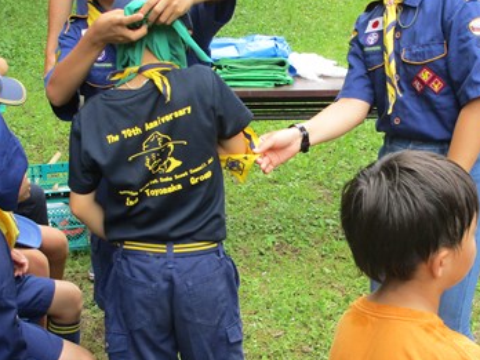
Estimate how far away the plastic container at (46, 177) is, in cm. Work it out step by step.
Endpoints: (27, 175), (68, 175)
Actual size ~ 23.7 cm
Apparent size = 68 - 27 = 41 px
Focal length ~ 780 px
Depth = focal length * actual size / apparent size = 780 * 23.7 / 41 = 450.9 cm
